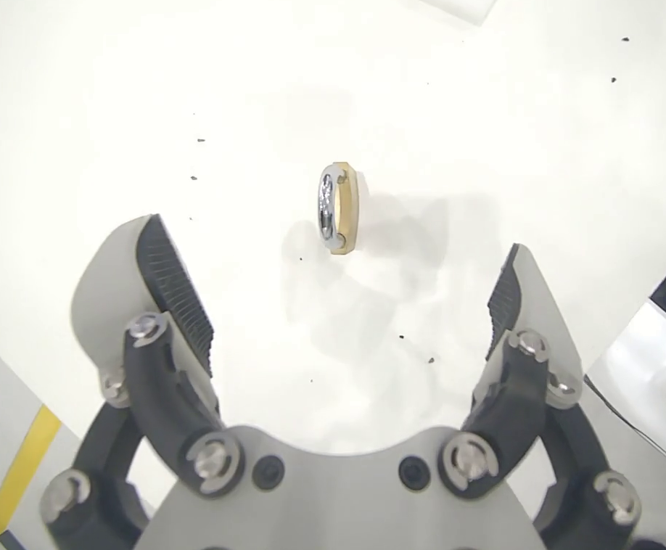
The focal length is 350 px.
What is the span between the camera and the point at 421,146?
186mm

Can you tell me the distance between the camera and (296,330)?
0.222 metres

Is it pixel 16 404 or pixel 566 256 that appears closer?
pixel 566 256

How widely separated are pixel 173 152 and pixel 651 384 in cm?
64.3

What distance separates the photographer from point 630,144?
0.539ft

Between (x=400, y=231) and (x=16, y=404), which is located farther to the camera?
(x=16, y=404)

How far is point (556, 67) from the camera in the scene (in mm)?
164

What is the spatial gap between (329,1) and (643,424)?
681mm

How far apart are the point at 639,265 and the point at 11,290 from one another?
41.8 cm

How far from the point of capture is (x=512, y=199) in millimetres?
182

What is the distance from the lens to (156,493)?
26.8 cm

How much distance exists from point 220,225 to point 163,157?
59 mm

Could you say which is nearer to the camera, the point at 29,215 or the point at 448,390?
the point at 448,390

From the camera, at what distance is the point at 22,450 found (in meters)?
1.461

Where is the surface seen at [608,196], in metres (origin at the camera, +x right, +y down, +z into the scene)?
(0.148, -0.041, 0.172)

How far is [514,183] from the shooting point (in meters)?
0.180

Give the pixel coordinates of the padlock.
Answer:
[339, 210]

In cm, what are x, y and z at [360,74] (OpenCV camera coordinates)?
(1.6, -11.4, 18.5)
